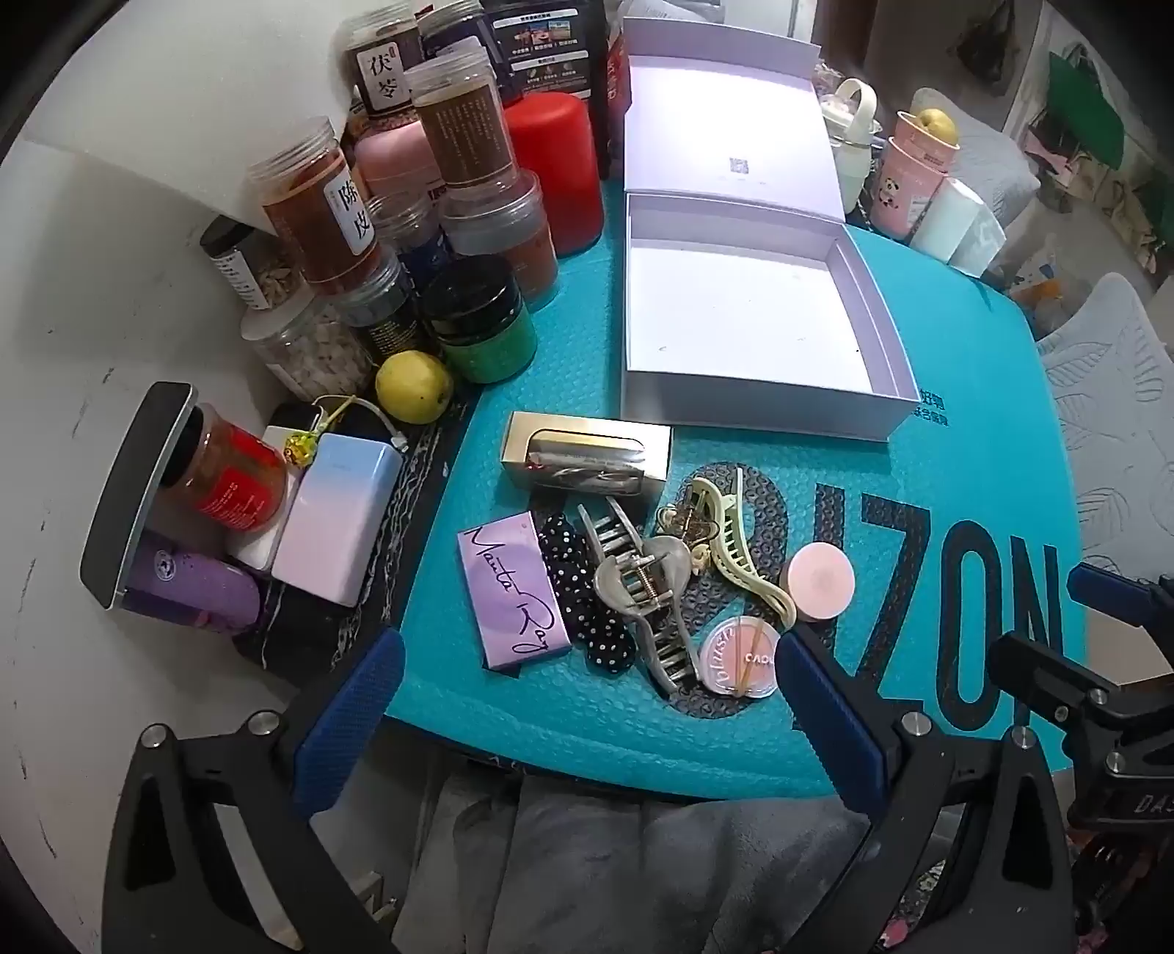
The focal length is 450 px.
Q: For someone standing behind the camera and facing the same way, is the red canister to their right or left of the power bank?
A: Right.
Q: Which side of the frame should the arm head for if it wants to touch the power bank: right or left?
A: Left.
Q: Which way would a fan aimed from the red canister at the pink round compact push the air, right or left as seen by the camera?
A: Right.
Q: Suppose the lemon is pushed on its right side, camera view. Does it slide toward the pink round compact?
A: No.
